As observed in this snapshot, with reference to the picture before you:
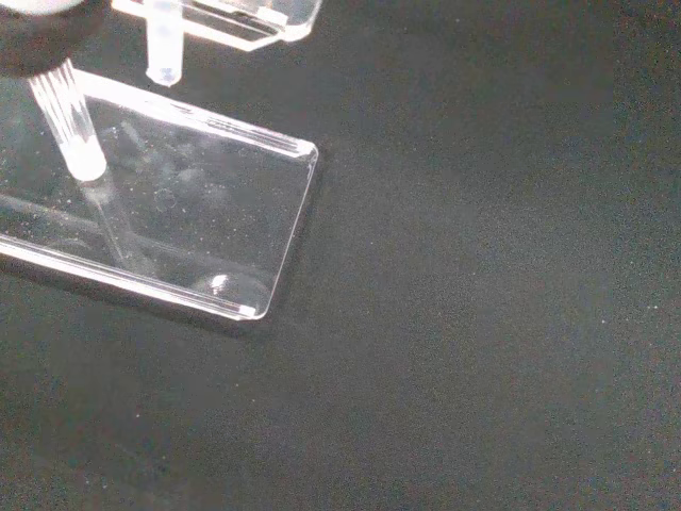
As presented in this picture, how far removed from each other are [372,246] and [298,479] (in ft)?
0.367

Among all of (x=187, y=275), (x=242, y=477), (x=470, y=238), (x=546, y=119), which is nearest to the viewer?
(x=242, y=477)

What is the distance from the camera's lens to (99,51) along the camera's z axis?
1.099 ft

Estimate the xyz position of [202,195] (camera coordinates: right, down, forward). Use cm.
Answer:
(-6.7, -2.9, 31.1)

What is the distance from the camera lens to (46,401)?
26.8cm

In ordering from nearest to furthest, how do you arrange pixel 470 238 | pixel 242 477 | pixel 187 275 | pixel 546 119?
pixel 242 477 → pixel 187 275 → pixel 470 238 → pixel 546 119

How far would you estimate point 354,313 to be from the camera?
30.0 centimetres

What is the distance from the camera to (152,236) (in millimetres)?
300

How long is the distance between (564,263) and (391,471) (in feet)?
0.441

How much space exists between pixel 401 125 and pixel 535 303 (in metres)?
0.115

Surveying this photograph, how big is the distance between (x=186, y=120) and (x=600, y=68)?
0.770 feet

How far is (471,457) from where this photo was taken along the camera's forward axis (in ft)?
0.925

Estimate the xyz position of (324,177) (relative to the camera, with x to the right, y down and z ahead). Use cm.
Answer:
(-1.0, -4.0, 32.5)

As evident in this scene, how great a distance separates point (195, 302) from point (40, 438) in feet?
0.264

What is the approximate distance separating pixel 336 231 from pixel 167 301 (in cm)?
8.5

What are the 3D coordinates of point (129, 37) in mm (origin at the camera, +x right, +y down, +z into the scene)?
(-111, -114, 341)

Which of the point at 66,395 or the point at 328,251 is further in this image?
the point at 328,251

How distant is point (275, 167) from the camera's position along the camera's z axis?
32.2 cm

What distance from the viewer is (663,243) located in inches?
13.27

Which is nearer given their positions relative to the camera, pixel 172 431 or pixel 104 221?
pixel 172 431

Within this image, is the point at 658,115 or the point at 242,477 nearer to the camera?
the point at 242,477

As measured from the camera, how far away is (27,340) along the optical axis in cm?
27.6

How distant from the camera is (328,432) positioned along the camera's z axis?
0.911 feet
